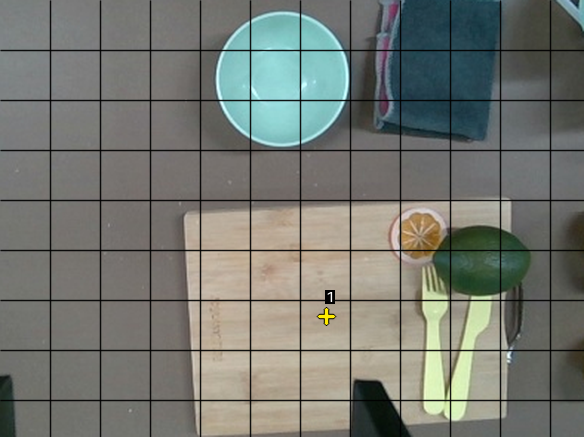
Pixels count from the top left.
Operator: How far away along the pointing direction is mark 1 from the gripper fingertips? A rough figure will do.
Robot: approx. 411 mm
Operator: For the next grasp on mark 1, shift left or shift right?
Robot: right
